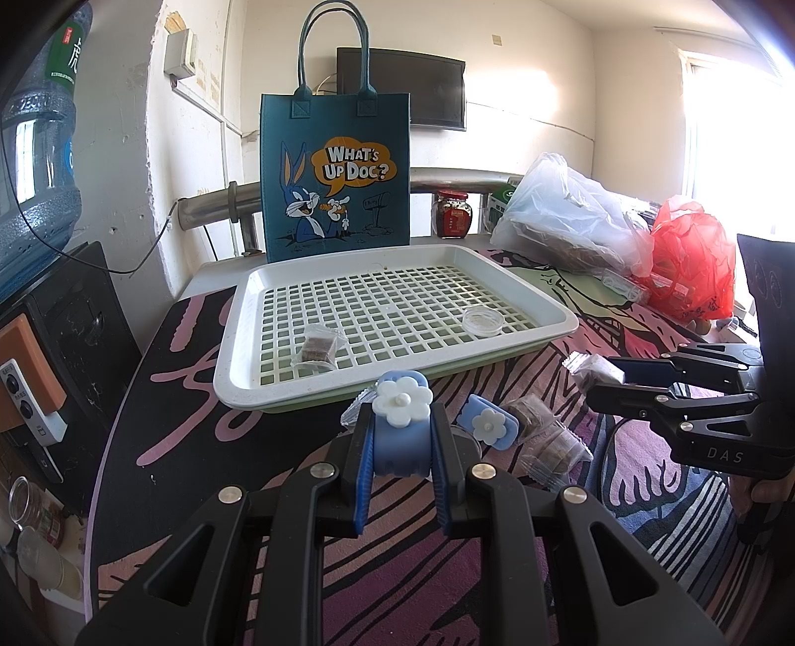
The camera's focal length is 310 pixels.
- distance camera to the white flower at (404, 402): 0.109 m
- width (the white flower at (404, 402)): 0.020 m
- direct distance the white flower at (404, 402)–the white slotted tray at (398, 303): 0.230 m
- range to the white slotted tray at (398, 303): 0.332 m
